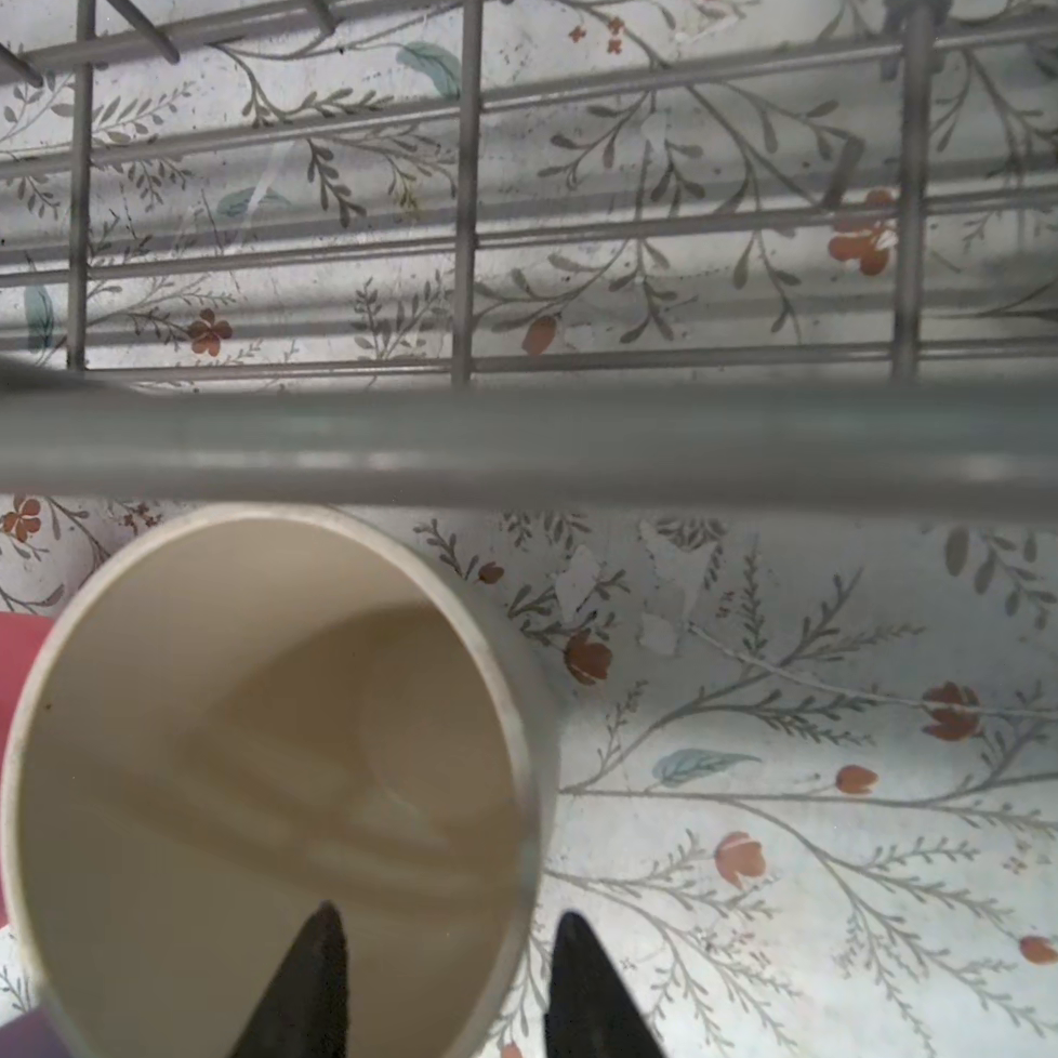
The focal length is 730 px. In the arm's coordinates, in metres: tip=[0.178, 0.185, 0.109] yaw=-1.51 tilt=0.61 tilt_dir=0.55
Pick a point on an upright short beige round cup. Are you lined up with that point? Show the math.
Upright short beige round cup: at (234, 759)
Where the gripper would land if lowered straight down: (558, 766)
Offset right in the image ~ -0.055 m
Offset up in the image ~ 0.011 m
Image right, in the arm's axes = (cos(yaw), sin(yaw)) = (cos(-1.51), sin(-1.51)) = (0.061, -0.998)
Image up, in the arm's axes = (-sin(yaw), cos(yaw)) = (0.998, 0.061)
Move = offset right * image right + offset up * image up = -0.055 * (0.061, -0.998) + 0.011 * (0.998, 0.061) = (0.008, 0.056) m
Goal = tip + move = (0.178, 0.185) + (0.008, 0.056) = (0.186, 0.241) m
Length of the move = sqrt(0.008**2 + 0.056**2) = 0.057 m
Lined up (within 0.02 m)? 0.057 >= 0.02, so no
